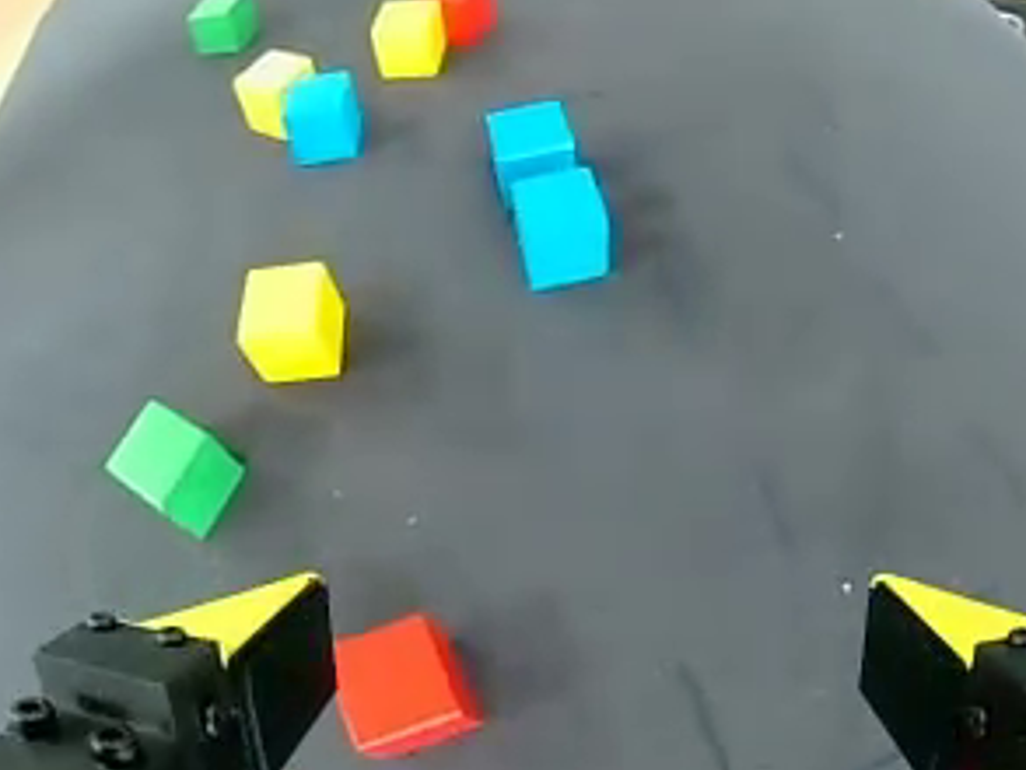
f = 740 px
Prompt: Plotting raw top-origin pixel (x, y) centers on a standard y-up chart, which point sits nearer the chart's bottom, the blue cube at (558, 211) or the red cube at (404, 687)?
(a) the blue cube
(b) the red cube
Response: (a)

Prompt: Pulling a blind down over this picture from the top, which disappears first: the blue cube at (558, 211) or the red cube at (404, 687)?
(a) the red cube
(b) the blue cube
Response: (b)

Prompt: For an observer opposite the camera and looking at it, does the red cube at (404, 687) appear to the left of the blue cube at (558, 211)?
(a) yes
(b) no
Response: (b)

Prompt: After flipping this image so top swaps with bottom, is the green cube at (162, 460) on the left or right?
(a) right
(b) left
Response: (b)

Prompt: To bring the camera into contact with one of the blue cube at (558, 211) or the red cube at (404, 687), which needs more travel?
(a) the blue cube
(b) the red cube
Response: (a)

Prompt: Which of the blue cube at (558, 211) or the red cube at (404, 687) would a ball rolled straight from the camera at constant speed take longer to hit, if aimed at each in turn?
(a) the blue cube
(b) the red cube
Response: (a)

